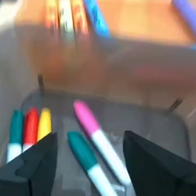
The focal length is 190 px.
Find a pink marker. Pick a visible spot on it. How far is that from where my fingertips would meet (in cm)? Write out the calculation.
Where the fingertips would meet: at (88, 138), depth ≈ 10.9 cm
Pink marker: at (96, 135), depth ≈ 16.9 cm
Forward = object depth - fingertip depth = 16.9 - 10.9 = 6.0 cm
Right of the fingertips ≈ 1.2 cm
Down from the fingertips ≈ 0.7 cm
Distance = √(forward² + right² + down²) = √(6.0² + 1.2² + 0.7²) = 6.2 cm
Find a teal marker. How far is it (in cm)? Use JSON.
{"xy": [87, 161], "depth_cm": 15.6}
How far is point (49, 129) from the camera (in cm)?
17.0
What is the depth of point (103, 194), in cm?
14.8
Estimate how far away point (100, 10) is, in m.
0.253
